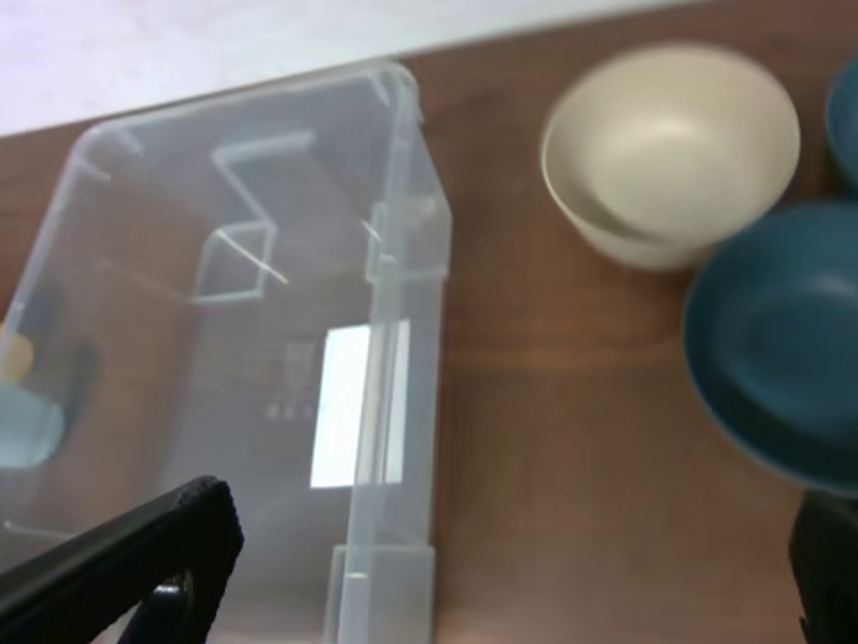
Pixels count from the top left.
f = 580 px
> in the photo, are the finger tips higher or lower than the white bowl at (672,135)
In the photo, the finger tips appear lower than the white bowl at (672,135).
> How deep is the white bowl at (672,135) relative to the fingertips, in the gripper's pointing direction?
0.410 m along the approach axis.
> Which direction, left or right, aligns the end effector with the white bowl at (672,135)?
Right, as far as I can tell.
